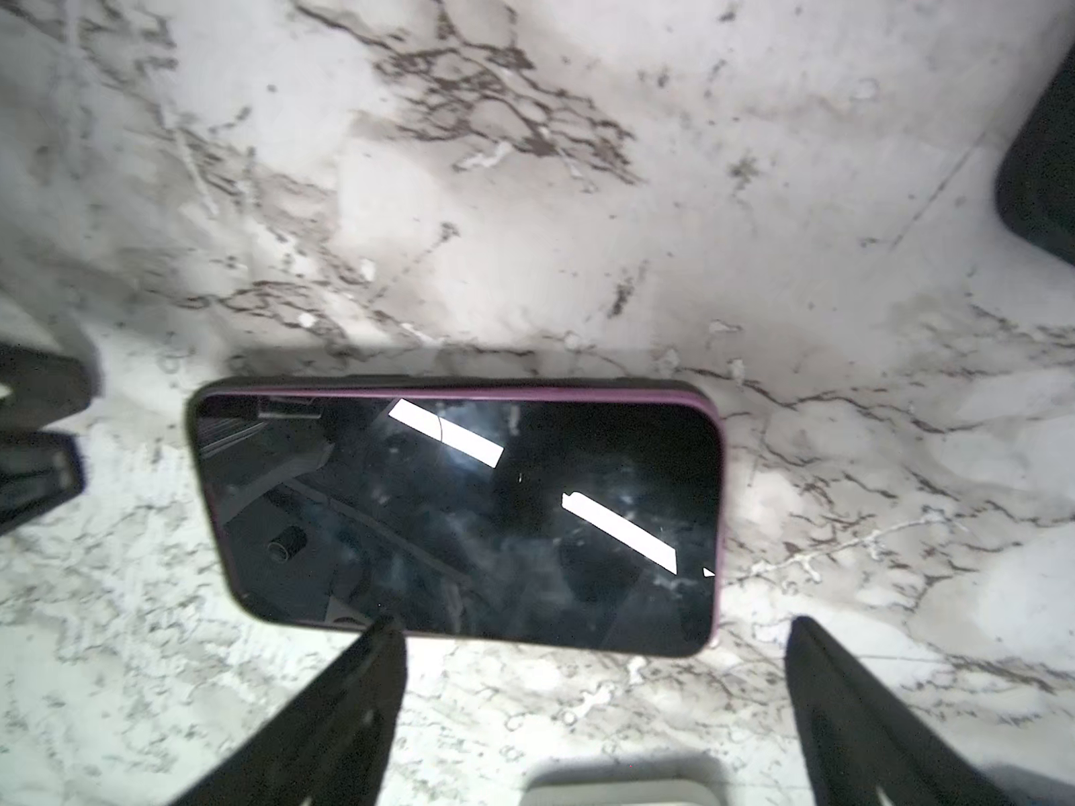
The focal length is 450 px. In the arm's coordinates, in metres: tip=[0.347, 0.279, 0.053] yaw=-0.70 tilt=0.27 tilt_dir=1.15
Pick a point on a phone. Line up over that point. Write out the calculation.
Phone: pixel (512, 510)
Where the gripper would land: (603, 556)
Offset right in the picture ~ -0.025 m
Offset up in the picture ~ 0.011 m
Picture right, in the arm's axes = (cos(yaw), sin(yaw)) = (cos(-0.70), sin(-0.70)) = (0.765, -0.644)
Picture up, in the arm's axes = (-sin(yaw), cos(yaw)) = (0.644, 0.765)
Move = offset right * picture right + offset up * picture up = -0.025 * (0.765, -0.644) + 0.011 * (0.644, 0.765) = (-0.012, 0.025) m
New position = tip + move = (0.347, 0.279) + (-0.012, 0.025) = (0.335, 0.304) m
Length of the move = sqrt((-0.012)**2 + 0.025**2) = 0.028 m
Lined up already (within 0.02 m)? 0.028 >= 0.02, so no
